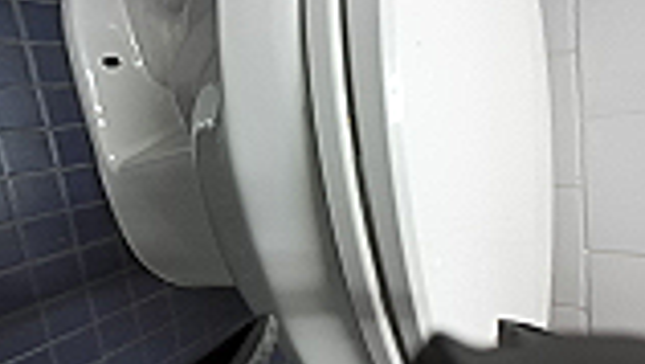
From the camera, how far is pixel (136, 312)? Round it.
21 in or so.
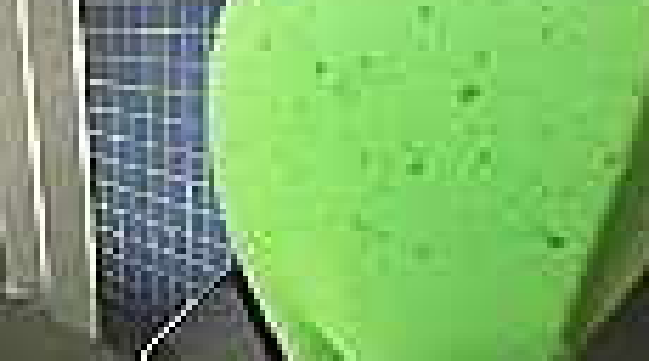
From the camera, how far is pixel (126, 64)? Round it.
39 in or so.
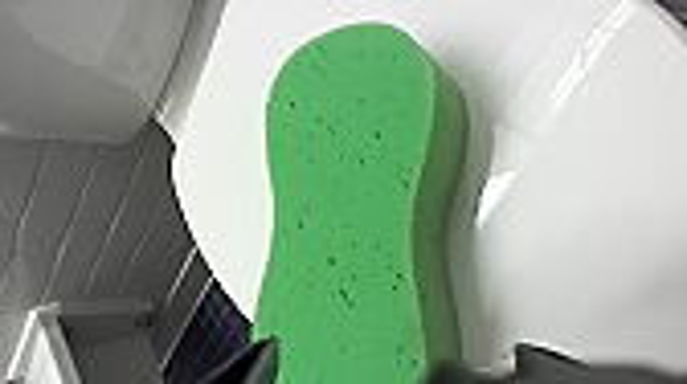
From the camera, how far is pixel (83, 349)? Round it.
35 in or so.
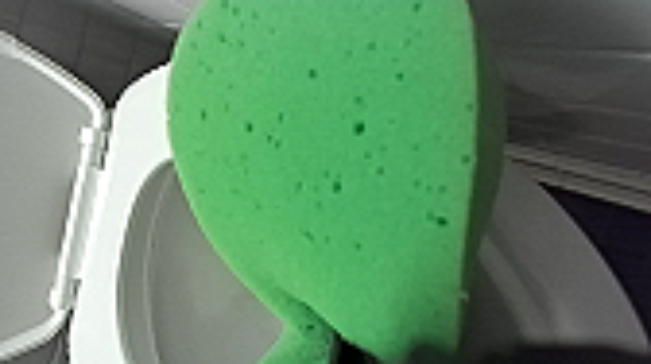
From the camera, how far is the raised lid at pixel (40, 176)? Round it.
14 in or so.
